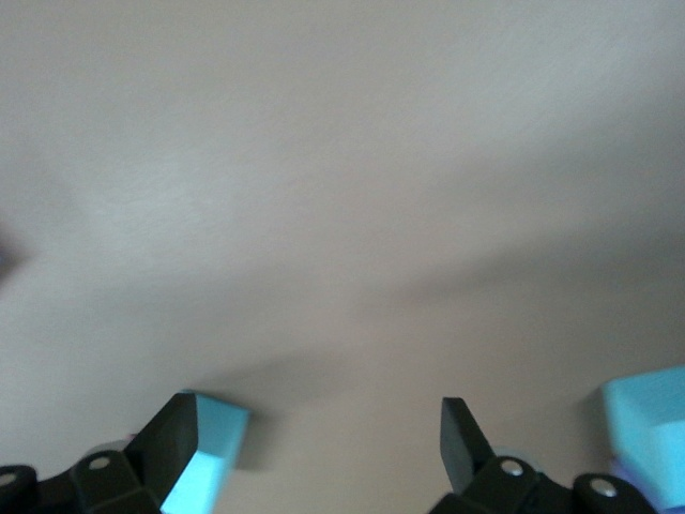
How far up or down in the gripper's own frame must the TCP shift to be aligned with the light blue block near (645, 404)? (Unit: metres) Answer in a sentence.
The up/down move of the end effector in its own frame that lines it up with the light blue block near (645, 404) is 0.045 metres down.

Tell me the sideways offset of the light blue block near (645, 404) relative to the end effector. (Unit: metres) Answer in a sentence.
The side-to-side move that centers the gripper on the light blue block near (645, 404) is 0.214 metres right.

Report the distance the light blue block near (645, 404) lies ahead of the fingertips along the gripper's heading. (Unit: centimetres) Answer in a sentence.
Depth-wise, along the approach, the light blue block near (645, 404) lies in front of the fingers by 11.2 centimetres.

